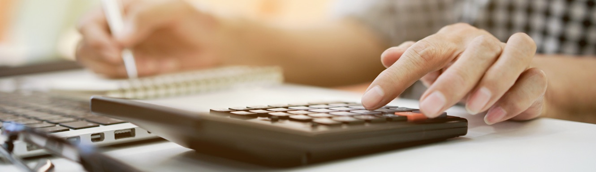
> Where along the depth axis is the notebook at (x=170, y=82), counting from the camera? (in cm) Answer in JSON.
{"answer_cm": 54.3}
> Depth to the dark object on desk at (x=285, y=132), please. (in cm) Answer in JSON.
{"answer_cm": 26.1}
